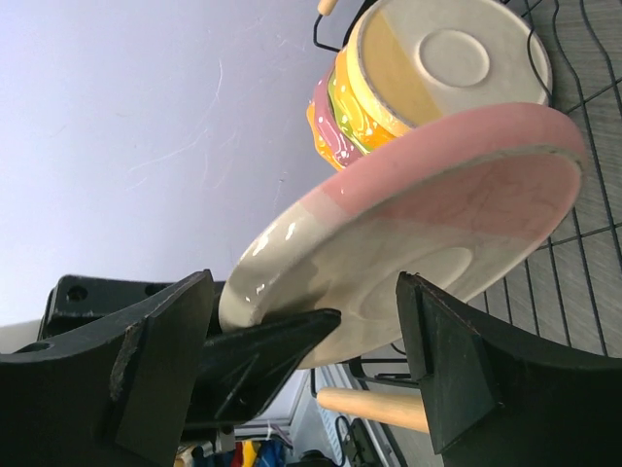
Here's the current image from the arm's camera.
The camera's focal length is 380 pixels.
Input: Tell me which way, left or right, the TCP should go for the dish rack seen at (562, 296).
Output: right
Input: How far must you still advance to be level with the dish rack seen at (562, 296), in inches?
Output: 3.6 in
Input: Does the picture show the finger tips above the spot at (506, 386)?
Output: yes
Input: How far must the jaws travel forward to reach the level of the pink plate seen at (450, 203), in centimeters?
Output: 2.7 cm
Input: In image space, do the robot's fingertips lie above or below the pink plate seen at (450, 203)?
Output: below
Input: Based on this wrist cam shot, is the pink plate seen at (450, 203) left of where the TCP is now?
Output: no
